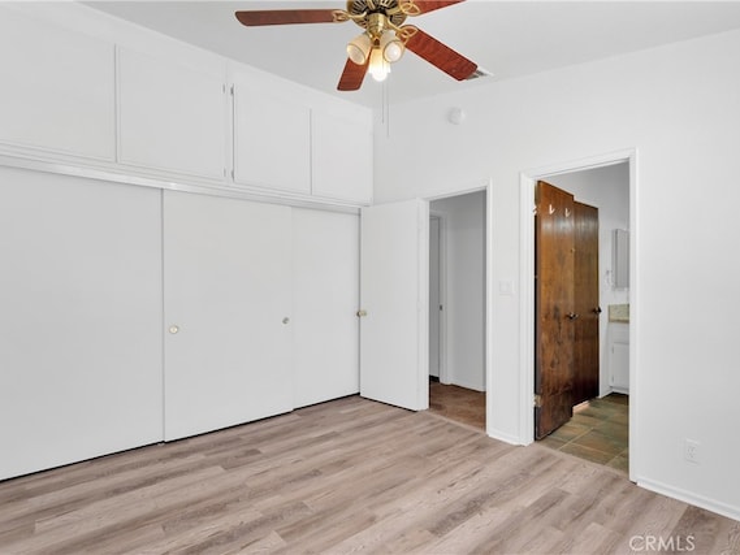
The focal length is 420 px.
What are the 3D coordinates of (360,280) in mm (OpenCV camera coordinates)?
(-90, 28, 4374)

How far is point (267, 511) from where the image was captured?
227 cm

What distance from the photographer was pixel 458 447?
308 cm

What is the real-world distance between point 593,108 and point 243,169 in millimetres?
2656

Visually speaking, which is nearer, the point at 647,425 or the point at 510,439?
the point at 647,425

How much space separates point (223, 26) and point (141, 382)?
2550mm

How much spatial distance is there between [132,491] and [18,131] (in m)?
2.23

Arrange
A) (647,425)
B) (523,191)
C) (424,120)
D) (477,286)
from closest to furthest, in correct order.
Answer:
(647,425) → (523,191) → (424,120) → (477,286)

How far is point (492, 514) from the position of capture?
2209 millimetres

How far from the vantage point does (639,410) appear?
2.54 meters

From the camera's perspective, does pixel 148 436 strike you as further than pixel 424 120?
No

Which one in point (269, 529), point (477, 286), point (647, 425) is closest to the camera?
point (269, 529)

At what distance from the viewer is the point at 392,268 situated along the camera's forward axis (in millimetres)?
4022

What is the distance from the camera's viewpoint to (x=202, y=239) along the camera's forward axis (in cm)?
333

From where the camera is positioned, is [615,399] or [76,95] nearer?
[76,95]

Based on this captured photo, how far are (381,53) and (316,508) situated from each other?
91.0 inches

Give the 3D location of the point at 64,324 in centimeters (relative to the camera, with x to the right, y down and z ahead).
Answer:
(-197, 30, 276)

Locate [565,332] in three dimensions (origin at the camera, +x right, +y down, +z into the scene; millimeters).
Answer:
(1679, 470, 3508)

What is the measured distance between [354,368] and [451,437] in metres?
1.41

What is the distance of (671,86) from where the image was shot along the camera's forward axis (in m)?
2.43

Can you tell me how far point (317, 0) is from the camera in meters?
2.42

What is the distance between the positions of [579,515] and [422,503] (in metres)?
0.84

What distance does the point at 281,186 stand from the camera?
3692 millimetres
